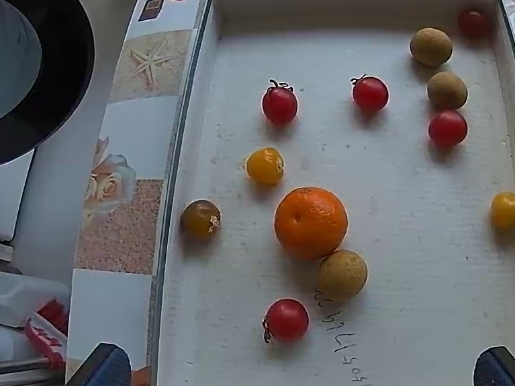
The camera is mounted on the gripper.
the red tomato at (287, 319) physical width (inches): 0.9
width (the orange at (309, 219)) (inches): 1.5
the brown fruit at (432, 47) camera range (inches): 9.5
Euclidean distance the red tomato at (287, 319) to the orange at (309, 219) (inches): 2.1
